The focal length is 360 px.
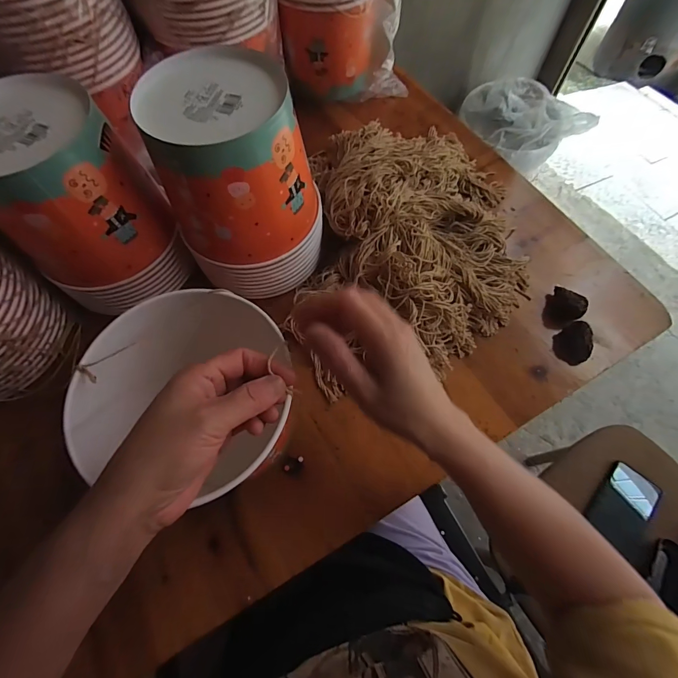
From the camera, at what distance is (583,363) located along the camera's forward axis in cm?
40.1

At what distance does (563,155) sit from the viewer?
1582 mm

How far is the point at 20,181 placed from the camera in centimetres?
27.6

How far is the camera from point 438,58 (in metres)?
0.959

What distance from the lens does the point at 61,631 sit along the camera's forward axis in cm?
19.3

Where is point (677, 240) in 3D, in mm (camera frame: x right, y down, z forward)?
(1366, -397, 1441)

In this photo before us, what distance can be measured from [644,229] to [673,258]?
0.155 metres

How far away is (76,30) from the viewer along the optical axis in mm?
352

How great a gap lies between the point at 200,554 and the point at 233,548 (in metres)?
0.031

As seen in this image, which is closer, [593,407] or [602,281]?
[602,281]

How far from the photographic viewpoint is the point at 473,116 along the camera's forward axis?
39.40 inches

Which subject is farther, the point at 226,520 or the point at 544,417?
the point at 544,417

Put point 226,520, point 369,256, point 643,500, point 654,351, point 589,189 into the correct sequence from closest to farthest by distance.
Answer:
point 226,520, point 369,256, point 643,500, point 654,351, point 589,189

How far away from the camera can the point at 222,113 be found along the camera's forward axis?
0.297 metres

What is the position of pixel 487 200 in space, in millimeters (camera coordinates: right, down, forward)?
(207, -193, 497)

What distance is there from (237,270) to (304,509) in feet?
0.850

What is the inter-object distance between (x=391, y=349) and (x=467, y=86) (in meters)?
1.220

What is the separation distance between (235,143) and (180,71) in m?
0.111

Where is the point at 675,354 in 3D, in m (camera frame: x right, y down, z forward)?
(1.028, 0.049, 1.092)

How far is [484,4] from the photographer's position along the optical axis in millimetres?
916

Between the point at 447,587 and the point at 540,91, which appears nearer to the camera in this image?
the point at 447,587

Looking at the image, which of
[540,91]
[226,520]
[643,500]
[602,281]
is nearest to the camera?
[226,520]

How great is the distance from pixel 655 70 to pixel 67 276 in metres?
2.913
